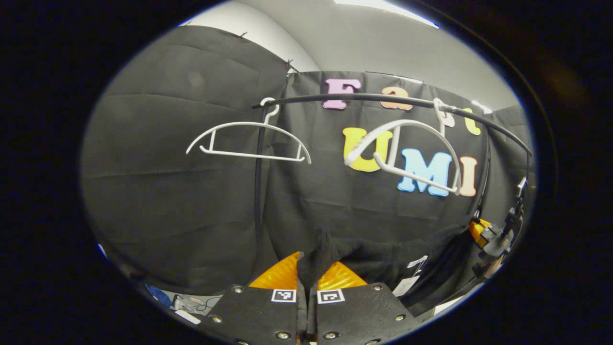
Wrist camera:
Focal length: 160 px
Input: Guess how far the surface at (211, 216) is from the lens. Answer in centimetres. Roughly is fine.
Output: 78 cm.
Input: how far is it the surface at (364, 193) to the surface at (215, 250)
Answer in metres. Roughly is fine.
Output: 1.08 m.
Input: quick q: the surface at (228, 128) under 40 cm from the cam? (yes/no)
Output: No.
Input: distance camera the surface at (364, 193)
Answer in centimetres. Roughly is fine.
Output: 89 cm.
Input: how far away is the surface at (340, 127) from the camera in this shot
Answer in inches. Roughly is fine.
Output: 40 in.
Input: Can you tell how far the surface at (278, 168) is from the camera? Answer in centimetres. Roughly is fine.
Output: 110 cm.
